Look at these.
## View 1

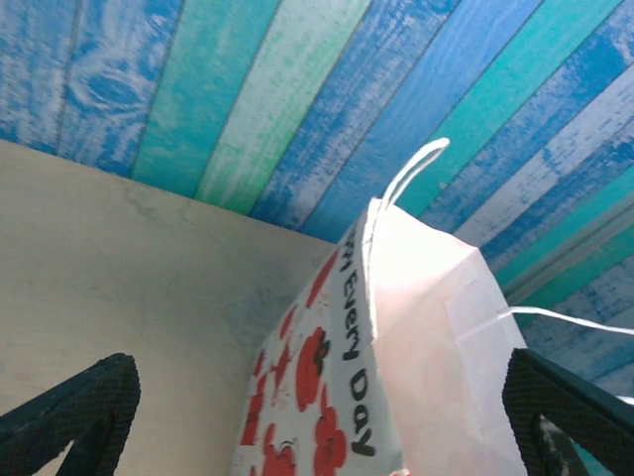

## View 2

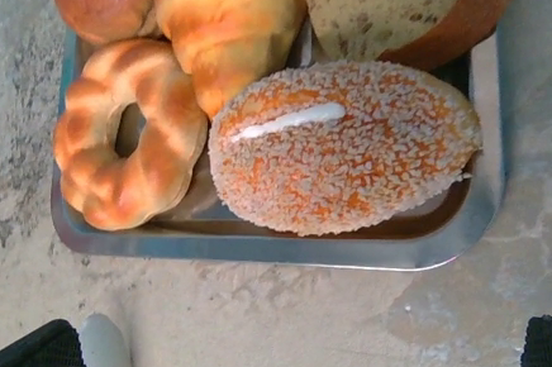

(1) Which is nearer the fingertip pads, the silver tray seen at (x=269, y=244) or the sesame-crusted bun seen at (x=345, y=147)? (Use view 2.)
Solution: the sesame-crusted bun
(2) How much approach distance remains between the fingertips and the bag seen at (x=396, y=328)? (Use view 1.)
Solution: 237 mm
